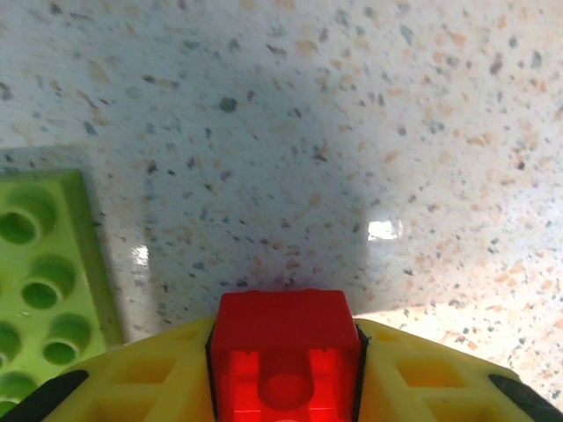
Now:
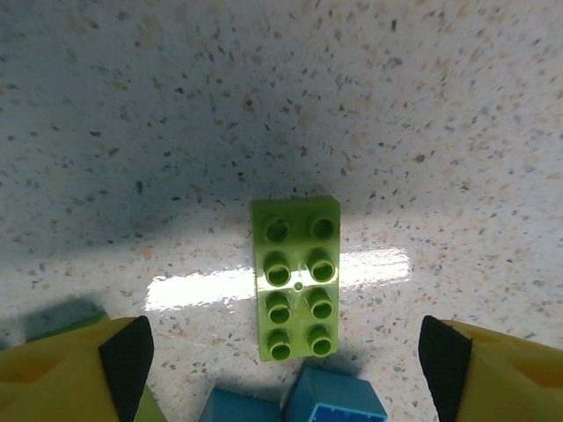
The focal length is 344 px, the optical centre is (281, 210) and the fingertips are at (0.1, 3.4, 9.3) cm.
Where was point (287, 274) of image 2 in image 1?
out of view
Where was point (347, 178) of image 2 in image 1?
[98, 138]
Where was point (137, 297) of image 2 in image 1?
out of view
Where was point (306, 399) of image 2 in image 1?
out of view
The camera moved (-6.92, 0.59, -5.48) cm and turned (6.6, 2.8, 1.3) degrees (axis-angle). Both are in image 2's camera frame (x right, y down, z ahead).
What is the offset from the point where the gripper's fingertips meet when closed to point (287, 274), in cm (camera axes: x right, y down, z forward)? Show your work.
Same point in image 1: out of view, so can't triangulate
Depth ≈ 12.2 cm
Right of the camera = (x - centre x) * depth / focal length = (287 - 281) * 12.2 / 344 = 0.2 cm
Down from the camera = (y - centre y) * depth / focal length = (274 - 210) * 12.2 / 344 = 2.3 cm
From the fingertips = (right, down, depth) - fingertips = (0.2, 2.3, 12.2) - (0.1, 3.4, 9.3) = (0.1, -1.1, 2.9) cm
Would closing now pinch that exact spot? no
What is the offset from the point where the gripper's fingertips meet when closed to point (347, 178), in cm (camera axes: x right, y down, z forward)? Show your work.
Same point in image 1: (98, 138)
Lens distortion: small
Corrected for the turn = (98, 138) rotated by (-6.6, -2.8, -1.3) degrees = (78, 182)
Shift in x = 78 - 347 = -269 px
Pixels from centre = 78 - 281 = -203 px
Depth = (focal length * move right - pixels from centre * move ahead) / shift = (344 * (-6.92) - (-203) * (-5.48)) / (-269) = (-2380.48 - 1112.44) / (-269) = -3492.92 / (-269) = 13.0 cm
Right of the camera = (x - centre x) * depth / focal length = (347 - 281) * 13.0 / 344 = 2.5 cm
Down from the camera = (y - centre y) * depth / focal length = (178 - 210) * 13.0 / 344 = -1.2 cm
From the fingertips = (right, down, depth) - fingertips = (2.5, -1.2, 13.0) - (0.1, 3.4, 9.3) = (2.4, -4.6, 3.7) cm
Would closing now pinch that exact spot? no
